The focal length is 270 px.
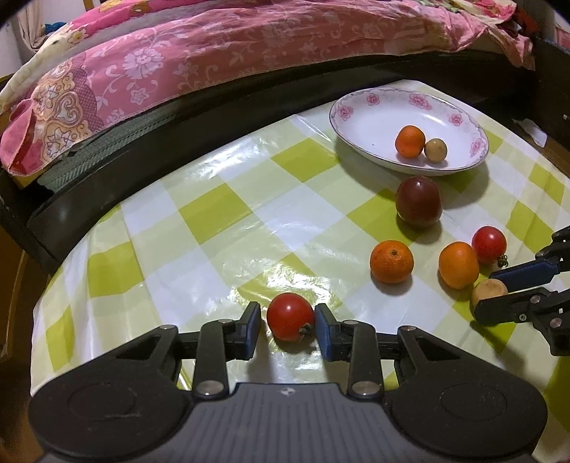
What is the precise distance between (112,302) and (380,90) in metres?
0.391

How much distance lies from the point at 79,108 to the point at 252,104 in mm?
211

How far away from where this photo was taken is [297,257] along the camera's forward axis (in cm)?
20.2

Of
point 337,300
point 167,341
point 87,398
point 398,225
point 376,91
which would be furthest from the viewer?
point 376,91

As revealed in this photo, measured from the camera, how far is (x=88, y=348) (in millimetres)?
146

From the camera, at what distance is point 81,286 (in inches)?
7.69

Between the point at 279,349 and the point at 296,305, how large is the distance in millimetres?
35

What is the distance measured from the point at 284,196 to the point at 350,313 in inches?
4.93

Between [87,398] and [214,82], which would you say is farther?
[214,82]

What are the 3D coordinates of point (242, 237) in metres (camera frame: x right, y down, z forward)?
(-0.037, -0.008, 0.220)

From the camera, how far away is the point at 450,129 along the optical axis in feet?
0.863

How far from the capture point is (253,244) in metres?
0.214

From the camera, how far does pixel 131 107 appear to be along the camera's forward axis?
8.91 inches

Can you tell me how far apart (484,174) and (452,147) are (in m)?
0.048

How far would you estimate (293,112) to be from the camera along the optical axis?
0.324 m

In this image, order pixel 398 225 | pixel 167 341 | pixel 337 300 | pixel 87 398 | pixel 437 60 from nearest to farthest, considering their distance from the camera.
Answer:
pixel 87 398 < pixel 167 341 < pixel 337 300 < pixel 398 225 < pixel 437 60

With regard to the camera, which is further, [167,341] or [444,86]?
[444,86]

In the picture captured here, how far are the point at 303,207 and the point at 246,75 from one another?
0.187m

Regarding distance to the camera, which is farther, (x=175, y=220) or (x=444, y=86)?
(x=444, y=86)

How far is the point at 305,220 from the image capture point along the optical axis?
0.732 feet

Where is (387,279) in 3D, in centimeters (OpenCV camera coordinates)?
(6.8, 2.2, 16.9)

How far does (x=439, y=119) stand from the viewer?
0.903 ft

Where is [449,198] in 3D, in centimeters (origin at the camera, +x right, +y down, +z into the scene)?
(15.6, -4.7, 21.8)
